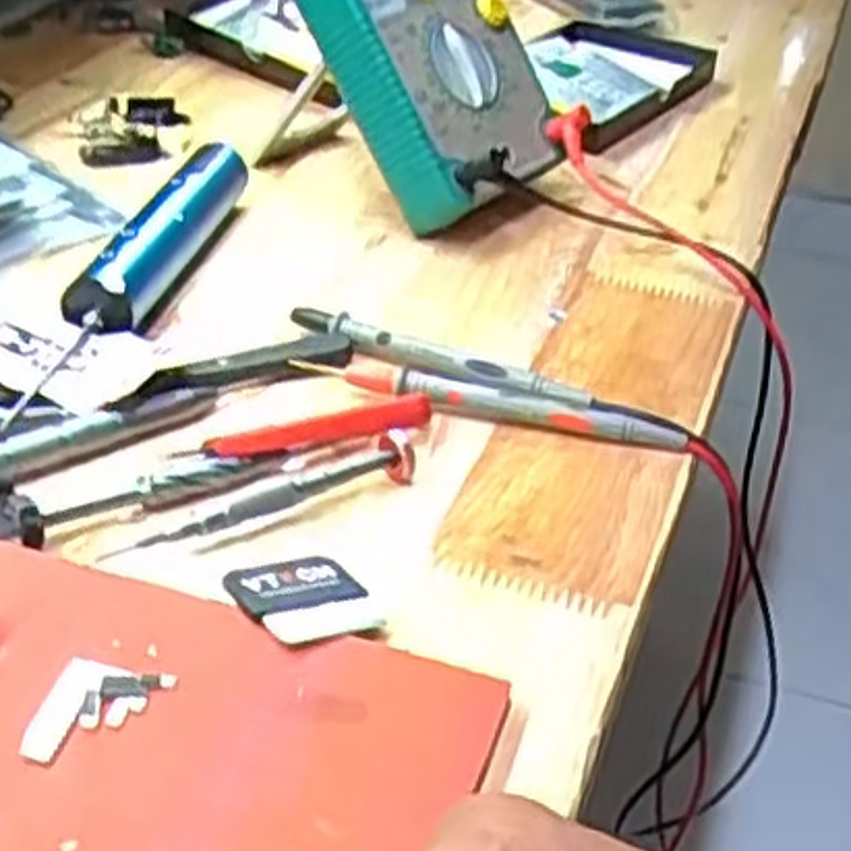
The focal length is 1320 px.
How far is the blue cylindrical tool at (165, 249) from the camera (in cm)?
56.5
